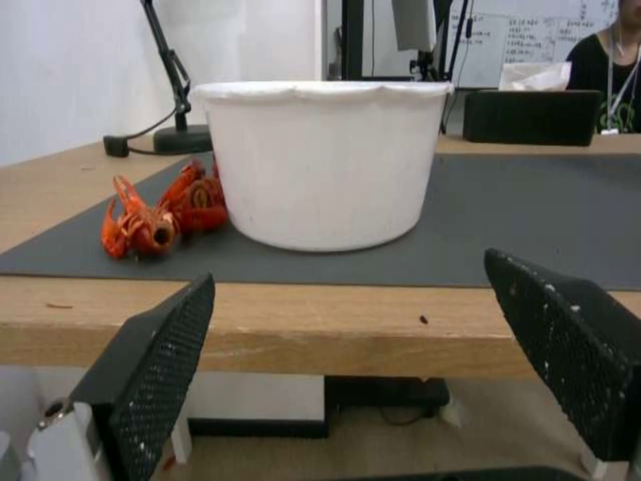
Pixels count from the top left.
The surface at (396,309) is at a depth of 192 mm.
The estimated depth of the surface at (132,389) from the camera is 70 mm.
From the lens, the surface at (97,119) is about 808 mm away.
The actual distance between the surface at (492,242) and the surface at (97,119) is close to 917 mm.
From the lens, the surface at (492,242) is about 265 mm away.
